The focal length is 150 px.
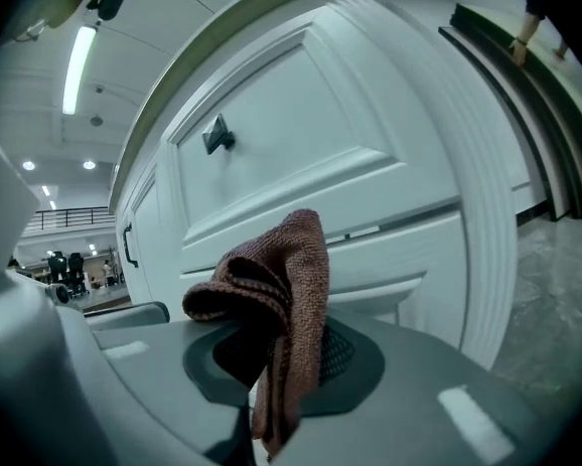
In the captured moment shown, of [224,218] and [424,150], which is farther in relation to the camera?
[224,218]

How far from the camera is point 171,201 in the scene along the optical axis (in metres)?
0.176

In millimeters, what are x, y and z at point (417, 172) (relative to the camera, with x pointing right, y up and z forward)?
(73, 35, 69)

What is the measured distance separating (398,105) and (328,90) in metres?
0.051

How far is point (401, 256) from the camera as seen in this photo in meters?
0.080

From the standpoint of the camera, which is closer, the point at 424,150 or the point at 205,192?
the point at 424,150

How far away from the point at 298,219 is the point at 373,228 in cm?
4.6

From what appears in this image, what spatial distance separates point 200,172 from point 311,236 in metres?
0.151

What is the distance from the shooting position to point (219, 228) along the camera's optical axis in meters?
0.139

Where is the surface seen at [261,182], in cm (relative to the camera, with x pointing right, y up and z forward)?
(-2.4, 4.1, 11.9)

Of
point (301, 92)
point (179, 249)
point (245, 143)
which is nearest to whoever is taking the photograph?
point (301, 92)

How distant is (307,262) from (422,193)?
3.03 inches

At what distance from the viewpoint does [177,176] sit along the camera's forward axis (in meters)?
0.166

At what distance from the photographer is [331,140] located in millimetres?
91

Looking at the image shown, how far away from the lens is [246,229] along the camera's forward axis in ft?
0.405

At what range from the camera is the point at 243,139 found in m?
0.122

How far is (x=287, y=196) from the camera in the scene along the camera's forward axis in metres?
0.105

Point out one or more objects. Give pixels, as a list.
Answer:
- cloth [278, 307]
